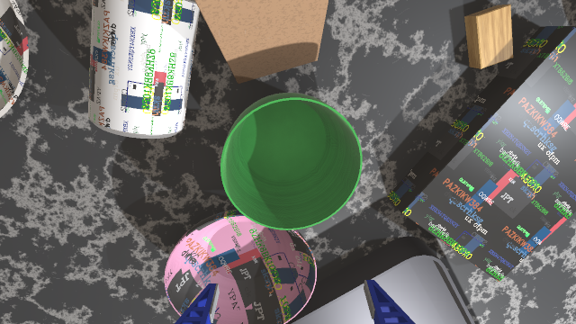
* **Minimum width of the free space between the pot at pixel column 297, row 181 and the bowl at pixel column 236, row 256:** 5 millimetres
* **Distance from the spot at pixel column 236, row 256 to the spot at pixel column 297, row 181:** 115 millimetres
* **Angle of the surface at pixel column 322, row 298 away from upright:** 0°
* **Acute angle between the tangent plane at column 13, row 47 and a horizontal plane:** 24°
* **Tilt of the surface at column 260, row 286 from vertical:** 54°
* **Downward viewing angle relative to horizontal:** 67°
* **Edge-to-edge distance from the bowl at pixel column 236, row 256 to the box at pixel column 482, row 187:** 101 millimetres
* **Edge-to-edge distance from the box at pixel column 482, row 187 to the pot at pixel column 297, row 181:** 83 millimetres
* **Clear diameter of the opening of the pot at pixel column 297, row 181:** 114 millimetres
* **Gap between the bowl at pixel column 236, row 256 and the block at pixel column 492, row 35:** 237 millimetres
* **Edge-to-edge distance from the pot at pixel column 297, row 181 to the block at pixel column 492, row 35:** 149 millimetres
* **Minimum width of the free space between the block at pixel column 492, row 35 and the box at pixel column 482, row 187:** 12 millimetres
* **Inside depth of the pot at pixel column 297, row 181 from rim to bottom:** 73 millimetres
